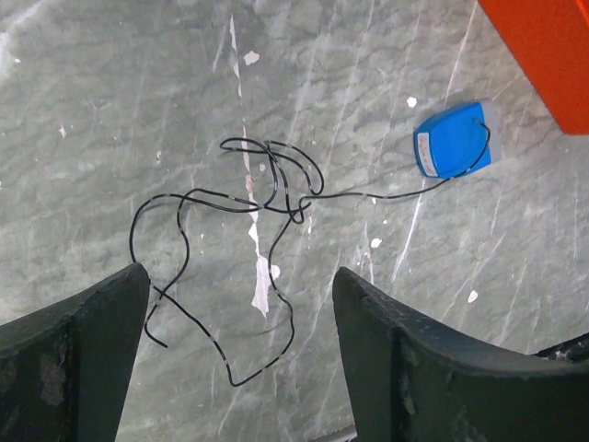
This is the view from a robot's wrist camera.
Poking the orange tray at x=559, y=34 so it moves toward the image's vertical centre line: right or left side?
right
Would a gripper entering from the left border of the photo reach the small blue block at x=450, y=137 sooner than one entering from the right border?
no
